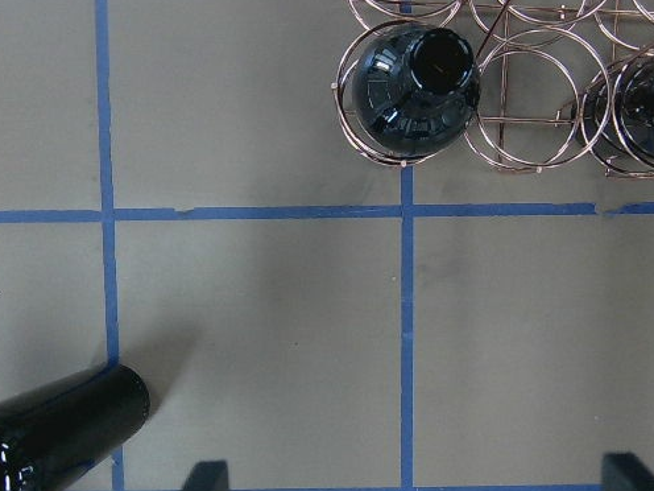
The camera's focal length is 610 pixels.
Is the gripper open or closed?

It is open.

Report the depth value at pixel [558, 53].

roughly 48 cm

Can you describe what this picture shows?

Seen from above, a grey surface marked with a grid of blue tape holds a wire rack with dark bottles at the upper right and a dark cylindrical object at the lower left.

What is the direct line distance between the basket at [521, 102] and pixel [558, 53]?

roughly 5 cm

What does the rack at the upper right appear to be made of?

It appears to be made of metal wire.

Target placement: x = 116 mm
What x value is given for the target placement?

The target placement's x value is 116 mm.

